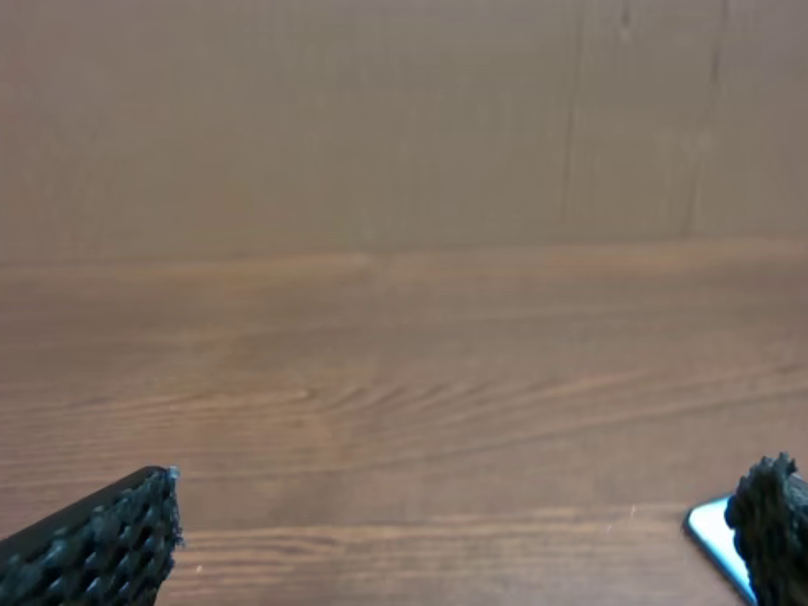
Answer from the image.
Question: To have my jaws aim straight at the phone seen at (711, 532), which way in my camera view: up or down?
A. up B. down
Answer: B

Question: If you want to line up with the phone seen at (711, 532), is it a left or a right move?
A. left B. right
Answer: B

Question: How far should the end effector advance along its axis to be level with the phone seen at (711, 532)?
A. 0.129 m B. 0.081 m
Answer: A

